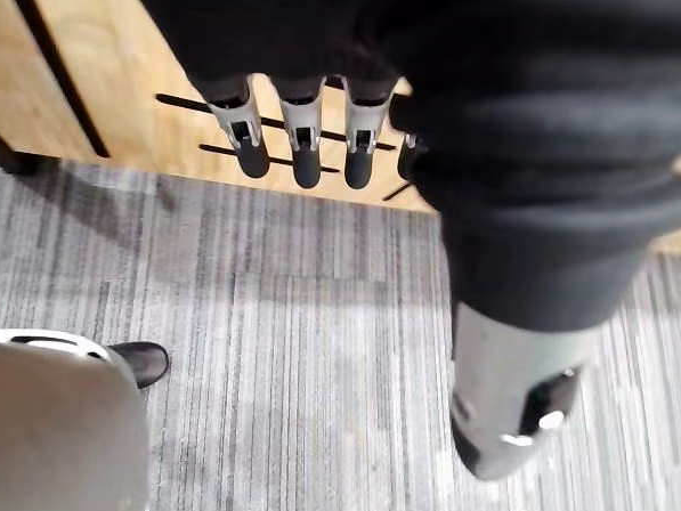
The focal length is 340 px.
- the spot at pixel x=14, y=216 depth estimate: 58.9 centimeters.
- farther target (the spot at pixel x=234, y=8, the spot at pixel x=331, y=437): The spot at pixel x=331, y=437.
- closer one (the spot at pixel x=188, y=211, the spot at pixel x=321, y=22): The spot at pixel x=321, y=22.
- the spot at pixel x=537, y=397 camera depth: 7.3 centimeters.
